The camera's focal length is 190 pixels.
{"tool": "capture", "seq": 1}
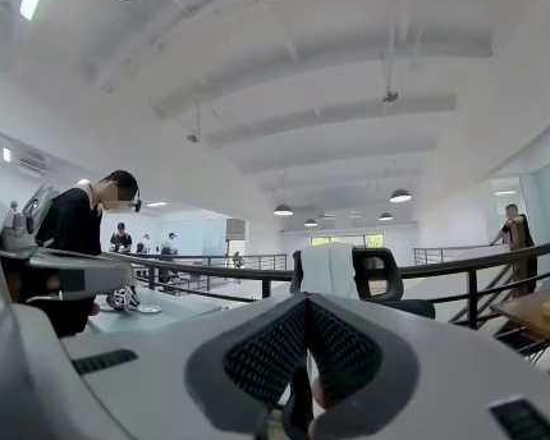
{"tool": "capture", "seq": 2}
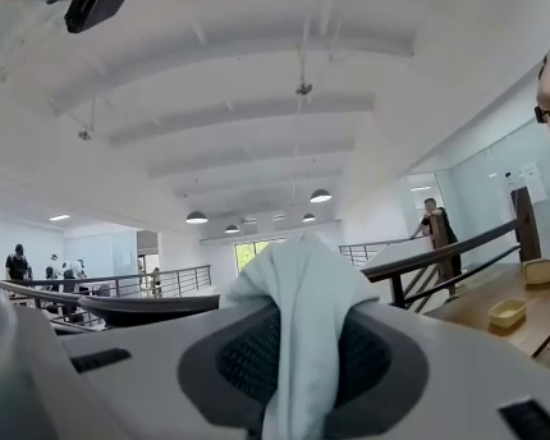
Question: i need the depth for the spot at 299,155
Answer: about 4.74m

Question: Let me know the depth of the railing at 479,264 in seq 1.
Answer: about 0.81m

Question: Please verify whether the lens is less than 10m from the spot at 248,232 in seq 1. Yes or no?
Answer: yes

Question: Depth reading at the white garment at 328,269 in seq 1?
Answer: about 0.44m

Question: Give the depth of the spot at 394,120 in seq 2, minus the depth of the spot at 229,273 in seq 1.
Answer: 1.17m

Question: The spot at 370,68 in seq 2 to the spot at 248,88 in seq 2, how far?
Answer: about 2.06m

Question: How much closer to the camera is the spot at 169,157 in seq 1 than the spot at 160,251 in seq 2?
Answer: 0.93m

